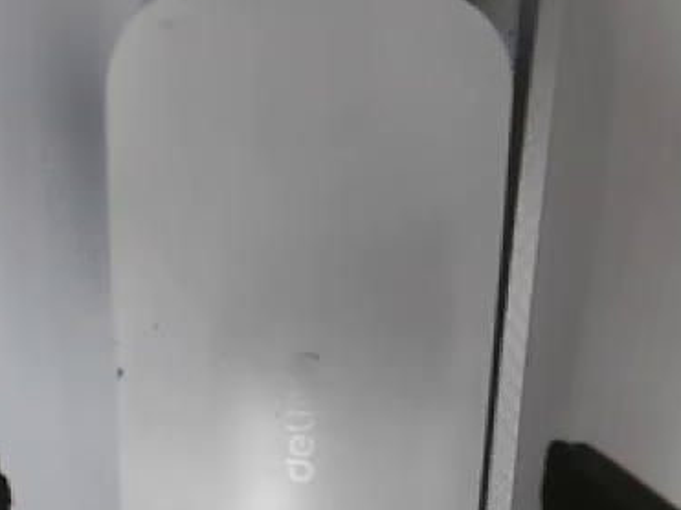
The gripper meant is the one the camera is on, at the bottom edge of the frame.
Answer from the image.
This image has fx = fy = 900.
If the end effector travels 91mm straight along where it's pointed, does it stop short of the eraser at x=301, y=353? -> No.
